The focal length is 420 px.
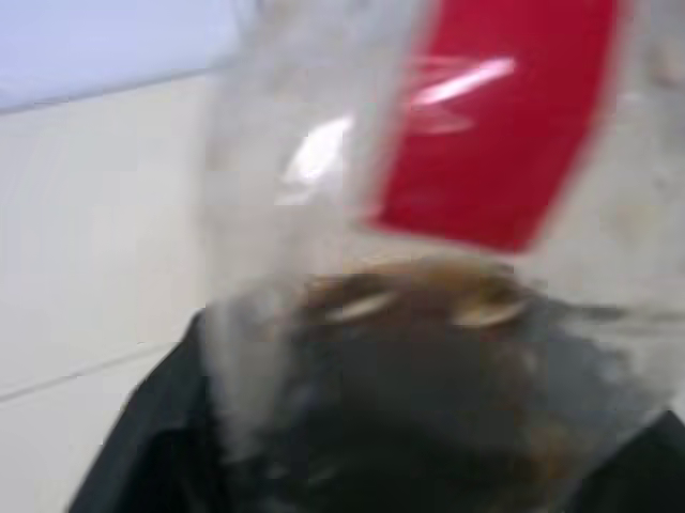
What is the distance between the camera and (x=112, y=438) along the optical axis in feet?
0.20

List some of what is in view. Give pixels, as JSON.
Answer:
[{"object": "drink", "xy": [428, 364]}]

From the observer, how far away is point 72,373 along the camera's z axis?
0.587ft

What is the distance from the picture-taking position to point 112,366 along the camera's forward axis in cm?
18.0

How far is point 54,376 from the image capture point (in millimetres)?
179

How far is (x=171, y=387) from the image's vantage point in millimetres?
66

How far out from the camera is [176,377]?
6.8 centimetres
